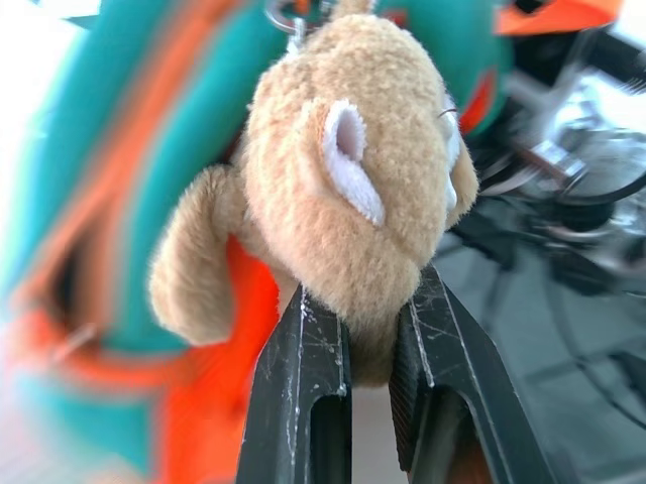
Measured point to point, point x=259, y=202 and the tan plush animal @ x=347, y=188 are 1.7 centimeters apart.
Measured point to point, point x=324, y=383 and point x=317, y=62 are 5.7 centimeters apart.
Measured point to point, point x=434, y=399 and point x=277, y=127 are 5.3 centimeters apart.
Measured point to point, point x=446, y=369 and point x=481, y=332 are 1.0 centimeters apart.
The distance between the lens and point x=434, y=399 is 6.1 centimeters.
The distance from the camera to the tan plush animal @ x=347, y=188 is 6.4 centimeters.
